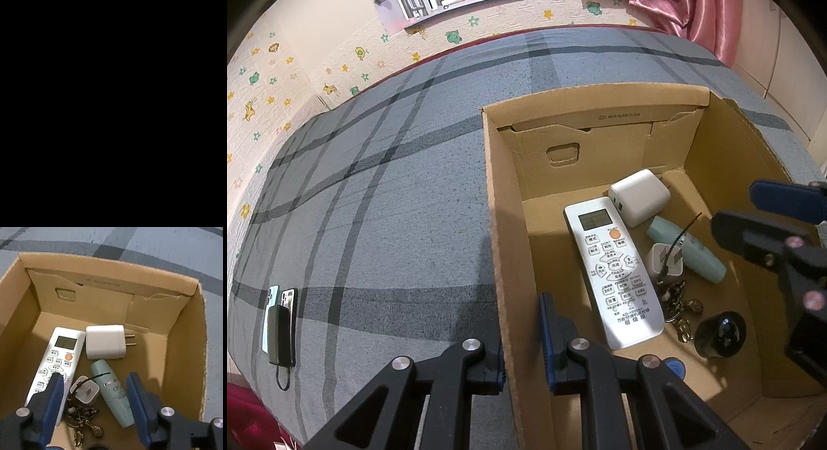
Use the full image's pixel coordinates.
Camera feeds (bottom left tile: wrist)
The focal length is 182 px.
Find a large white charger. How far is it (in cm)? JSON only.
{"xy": [105, 342], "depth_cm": 22.7}
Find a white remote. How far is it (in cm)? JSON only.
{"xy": [59, 359], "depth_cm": 22.6}
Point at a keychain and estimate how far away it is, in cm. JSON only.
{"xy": [83, 421], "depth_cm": 19.3}
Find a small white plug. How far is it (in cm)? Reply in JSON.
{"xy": [87, 390], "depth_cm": 19.2}
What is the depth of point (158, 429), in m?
0.07
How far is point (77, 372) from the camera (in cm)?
23.1
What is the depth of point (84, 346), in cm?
24.8
